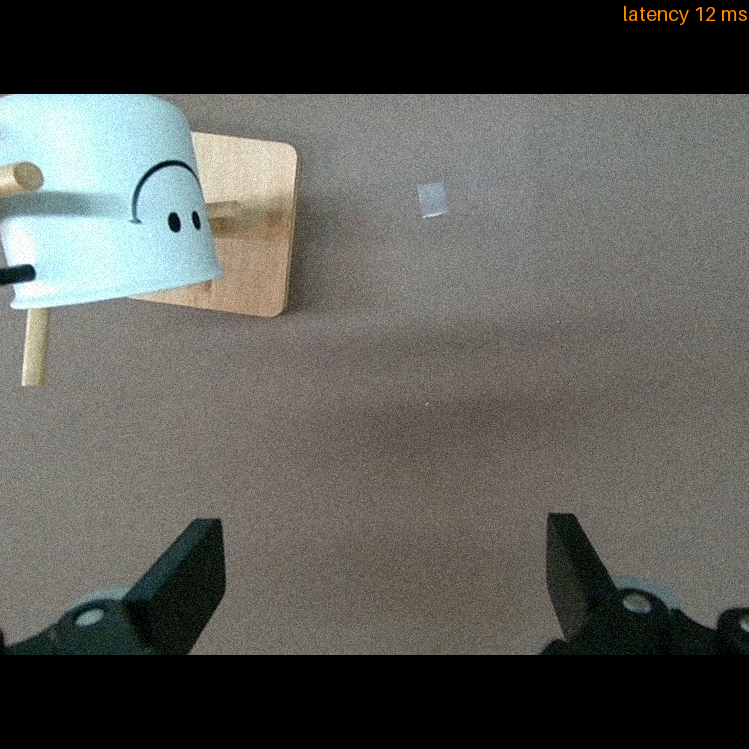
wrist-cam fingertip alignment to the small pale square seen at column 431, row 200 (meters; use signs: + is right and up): (0.017, 0.142)
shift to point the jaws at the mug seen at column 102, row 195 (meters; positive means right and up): (-0.126, 0.109)
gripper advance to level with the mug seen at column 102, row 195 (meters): 0.076
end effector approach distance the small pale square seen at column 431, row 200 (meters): 0.354
